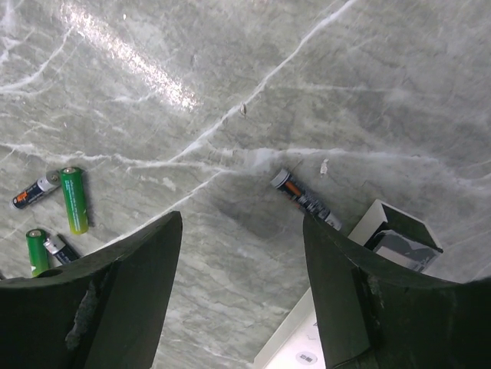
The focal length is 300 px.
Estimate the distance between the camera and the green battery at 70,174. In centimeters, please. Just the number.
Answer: 17.0
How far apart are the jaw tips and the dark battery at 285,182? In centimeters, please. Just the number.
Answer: 2.9
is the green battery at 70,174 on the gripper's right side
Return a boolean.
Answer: False
